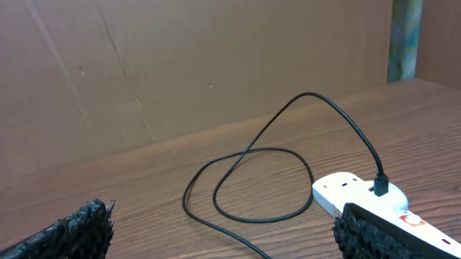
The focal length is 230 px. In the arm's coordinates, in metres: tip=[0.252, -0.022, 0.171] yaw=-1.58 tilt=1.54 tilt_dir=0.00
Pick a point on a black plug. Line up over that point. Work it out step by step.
Black plug: at (382, 180)
Going straight down, the gripper lands: below the image
Gap right in the image ≈ 0.135 m
Gap up in the image ≈ 0.121 m
Image right, in the arm's axes = (cos(yaw), sin(yaw)) = (cos(-1.58), sin(-1.58)) = (-0.009, -1.000)
Image up, in the arm's axes = (-sin(yaw), cos(yaw)) = (1.000, -0.009)
Move = gap right * image right + gap up * image up = 0.135 * (-0.009, -1.000) + 0.121 * (1.000, -0.009) = (0.120, -0.136) m
New position = tip + move = (0.252, -0.022) + (0.120, -0.136) = (0.372, -0.158) m
Distance to move = sqrt(0.120^2 + (-0.136)^2) = 0.181 m
Lined up before the move (within 0.02 m)? 0.181 >= 0.02, so no
